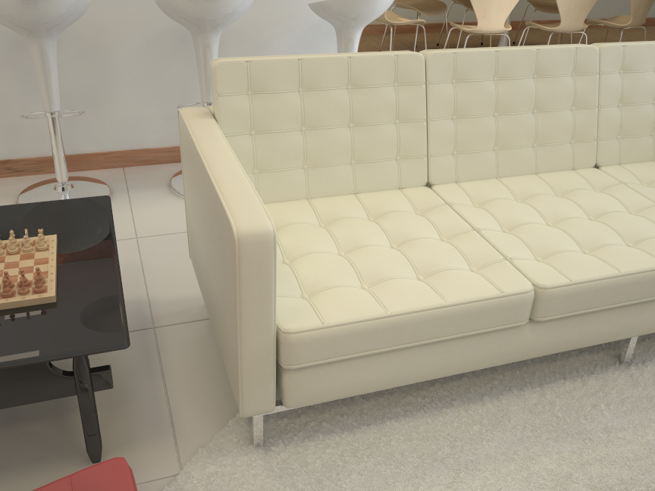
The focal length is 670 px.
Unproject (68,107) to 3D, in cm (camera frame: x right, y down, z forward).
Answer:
(-134, -71, 347)

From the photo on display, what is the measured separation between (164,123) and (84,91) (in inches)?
17.3

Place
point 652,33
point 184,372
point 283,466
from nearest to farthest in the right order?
point 283,466 → point 184,372 → point 652,33

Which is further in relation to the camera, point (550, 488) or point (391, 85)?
point (391, 85)

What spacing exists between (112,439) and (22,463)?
241 mm

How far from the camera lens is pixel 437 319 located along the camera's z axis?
1879 millimetres

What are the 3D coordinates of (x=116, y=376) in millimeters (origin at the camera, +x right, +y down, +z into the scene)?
(-690, 427, 2217)

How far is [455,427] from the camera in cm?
207

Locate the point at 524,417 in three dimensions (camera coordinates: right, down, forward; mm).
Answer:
(619, 537, 2117)

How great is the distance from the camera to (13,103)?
3375 mm

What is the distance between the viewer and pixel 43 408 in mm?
2077

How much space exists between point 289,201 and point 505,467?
1110mm

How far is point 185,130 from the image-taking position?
2220mm

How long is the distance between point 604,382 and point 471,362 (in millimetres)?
566

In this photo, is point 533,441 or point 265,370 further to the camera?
point 533,441

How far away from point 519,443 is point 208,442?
92 cm

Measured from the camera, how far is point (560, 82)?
2644mm

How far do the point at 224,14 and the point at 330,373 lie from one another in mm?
1849

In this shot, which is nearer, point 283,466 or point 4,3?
point 283,466

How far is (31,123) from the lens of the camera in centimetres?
345

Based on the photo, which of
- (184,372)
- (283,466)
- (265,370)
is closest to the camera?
(265,370)

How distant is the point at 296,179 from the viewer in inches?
93.7

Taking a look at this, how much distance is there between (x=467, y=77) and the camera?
8.24ft
